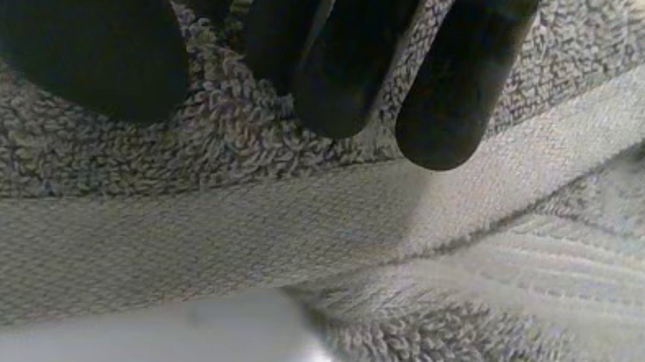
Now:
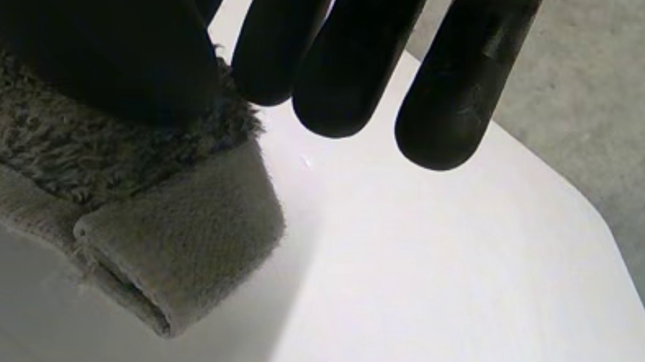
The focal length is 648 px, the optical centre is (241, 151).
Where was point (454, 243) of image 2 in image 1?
out of view
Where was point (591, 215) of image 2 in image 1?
out of view
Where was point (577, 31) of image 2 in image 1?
out of view
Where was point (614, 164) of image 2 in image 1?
out of view
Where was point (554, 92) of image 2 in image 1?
out of view
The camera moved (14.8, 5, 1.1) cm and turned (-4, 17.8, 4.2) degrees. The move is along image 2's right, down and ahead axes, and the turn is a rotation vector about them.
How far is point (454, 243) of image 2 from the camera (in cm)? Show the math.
Match in image 1: out of view, so can't triangulate
Estimated depth ≈ 34.3 cm
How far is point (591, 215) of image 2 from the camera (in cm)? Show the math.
Match in image 1: out of view, so can't triangulate
Estimated depth ≈ 58.6 cm
